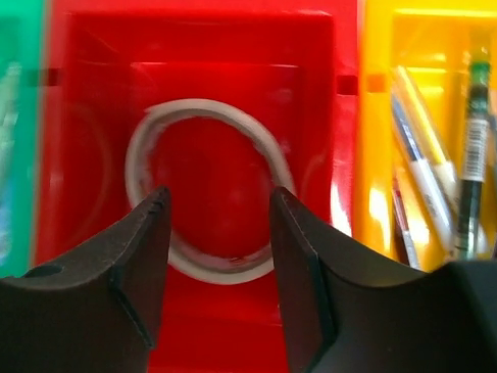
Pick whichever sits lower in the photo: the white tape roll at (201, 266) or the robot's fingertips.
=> the white tape roll at (201, 266)
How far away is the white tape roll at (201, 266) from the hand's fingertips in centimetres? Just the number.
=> 7.3
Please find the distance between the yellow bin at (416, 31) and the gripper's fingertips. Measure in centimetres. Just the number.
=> 9.9
